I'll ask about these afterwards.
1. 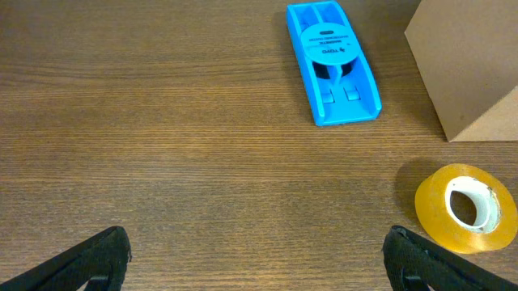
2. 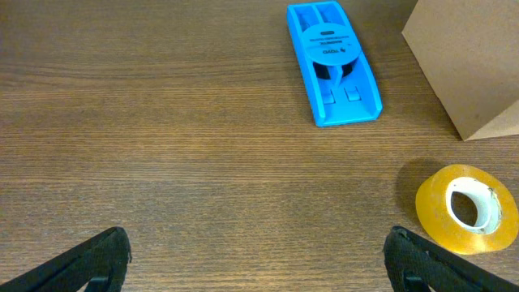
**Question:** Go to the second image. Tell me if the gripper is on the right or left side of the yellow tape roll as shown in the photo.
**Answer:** Left.

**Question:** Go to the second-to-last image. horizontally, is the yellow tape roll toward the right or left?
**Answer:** Right.

